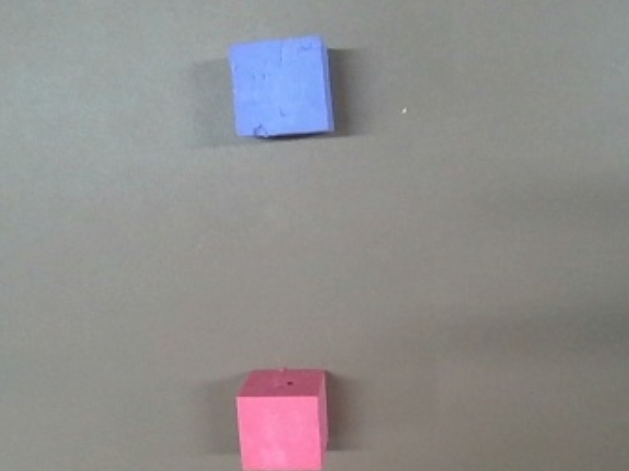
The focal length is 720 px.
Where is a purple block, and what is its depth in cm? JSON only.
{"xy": [281, 73], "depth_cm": 46.4}
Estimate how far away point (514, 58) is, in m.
0.51
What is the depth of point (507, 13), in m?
0.50
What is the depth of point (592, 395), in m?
0.56
